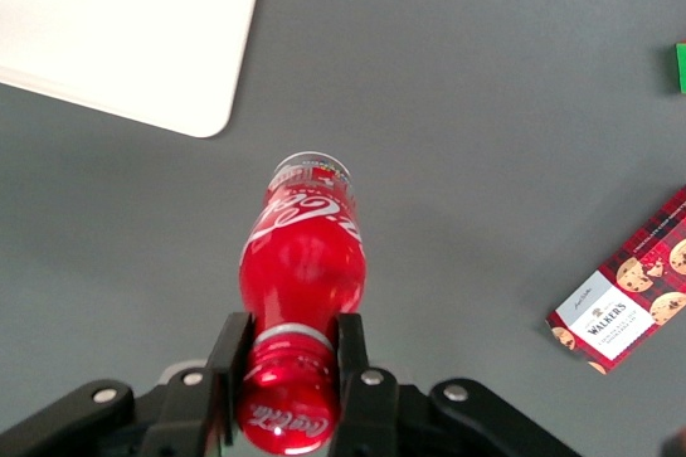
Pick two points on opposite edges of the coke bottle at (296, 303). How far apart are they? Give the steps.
Actual span ≈ 4.0 cm
Opposite edges: (245, 303), (358, 305)
Span in the image = √((358 − 245)² + (305 − 303)²) = 113 px
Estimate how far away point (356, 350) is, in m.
0.125
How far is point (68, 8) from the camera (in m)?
0.536
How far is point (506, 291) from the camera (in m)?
0.613
